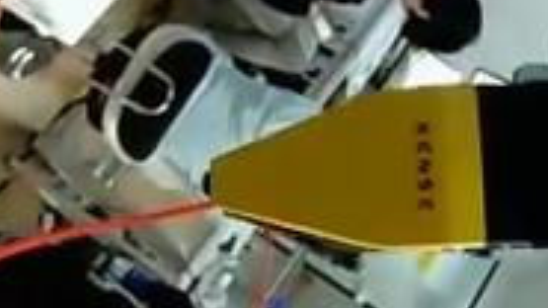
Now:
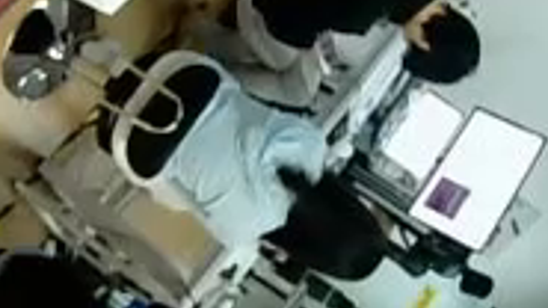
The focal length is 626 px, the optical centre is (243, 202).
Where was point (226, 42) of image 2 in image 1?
[220, 8]
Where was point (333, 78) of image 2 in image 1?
[331, 40]
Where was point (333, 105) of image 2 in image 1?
[332, 68]
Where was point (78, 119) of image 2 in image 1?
[71, 91]
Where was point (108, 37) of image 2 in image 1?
hidden
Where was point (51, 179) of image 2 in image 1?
[46, 152]
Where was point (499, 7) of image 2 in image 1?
out of view
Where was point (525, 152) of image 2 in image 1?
hidden
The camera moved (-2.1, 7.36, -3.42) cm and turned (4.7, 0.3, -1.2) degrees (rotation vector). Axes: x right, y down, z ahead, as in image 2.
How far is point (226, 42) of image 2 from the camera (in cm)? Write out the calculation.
In image 1: (220, 8)
Lens distortion: too large to triangulate
Depth ≈ 230.3 cm
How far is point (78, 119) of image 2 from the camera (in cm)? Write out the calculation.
In image 1: (71, 91)
Lens distortion: too large to triangulate
Depth ≈ 224.8 cm
